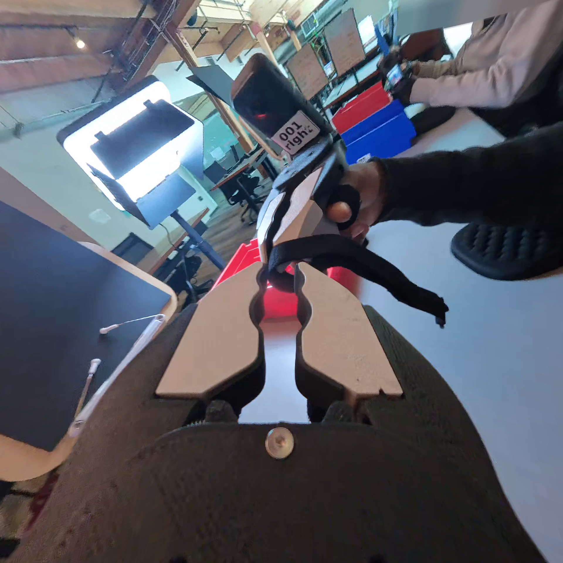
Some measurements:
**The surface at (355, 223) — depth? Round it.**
Maybe 9 in.

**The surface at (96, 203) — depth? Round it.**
Maybe 167 in.

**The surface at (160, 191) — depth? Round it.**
Maybe 26 in.

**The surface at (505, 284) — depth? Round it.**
Maybe 12 in.

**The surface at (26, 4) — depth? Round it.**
Maybe 96 in.

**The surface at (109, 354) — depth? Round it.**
Maybe 16 in.

